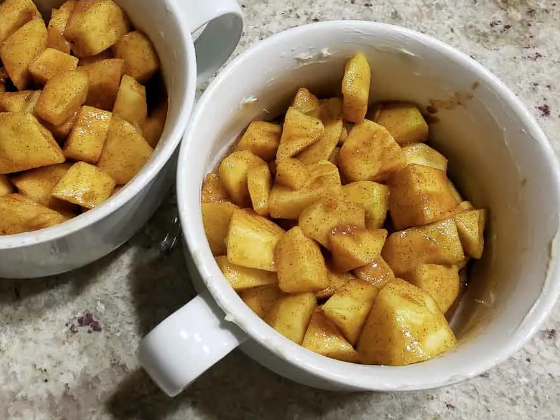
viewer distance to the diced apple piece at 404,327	28.0 cm
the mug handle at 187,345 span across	1.7 cm
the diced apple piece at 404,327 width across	2.6 cm
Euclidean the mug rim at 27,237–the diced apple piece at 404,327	11.0 cm
